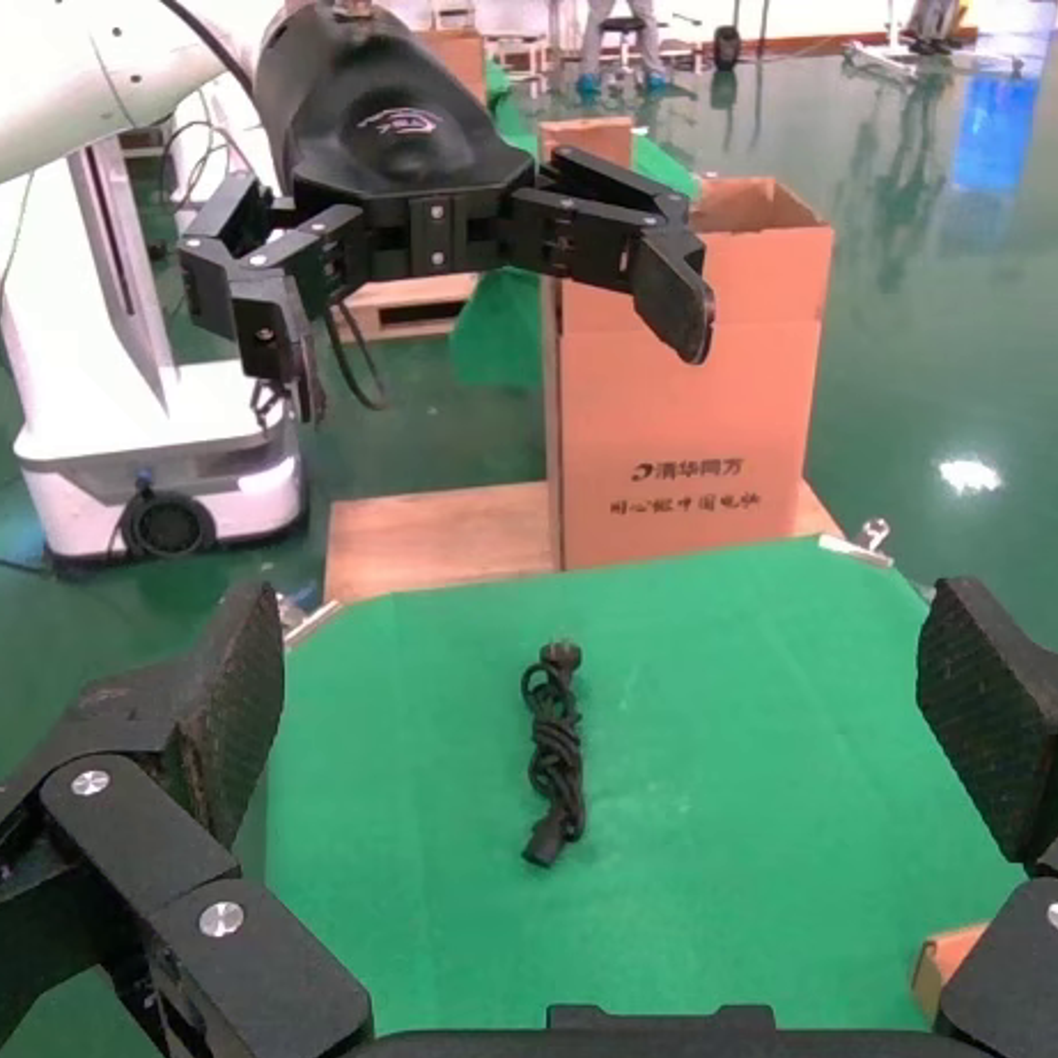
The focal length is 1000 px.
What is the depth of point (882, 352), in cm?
282.8
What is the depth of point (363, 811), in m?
0.74
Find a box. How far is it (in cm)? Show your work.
Pixel: (682, 437)
Opposite edges: (555, 376), (815, 369)
Span in pixels = √((815 - 555)² + (376 - 369)²) = 260 px
Actual span ≈ 39.5 cm
Distance from the camera = focal length · actual span / span in pixels = 1000 · 39.5 / 260 = 151.9 cm
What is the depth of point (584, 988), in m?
0.62
